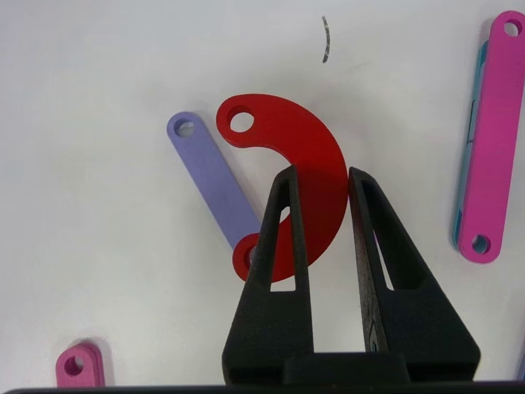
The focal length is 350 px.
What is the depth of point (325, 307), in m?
0.182
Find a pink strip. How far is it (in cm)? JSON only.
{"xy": [489, 178], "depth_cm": 17.3}
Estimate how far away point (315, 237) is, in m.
0.127
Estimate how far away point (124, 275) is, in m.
0.182
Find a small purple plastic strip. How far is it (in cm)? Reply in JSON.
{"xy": [197, 148], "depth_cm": 17.9}
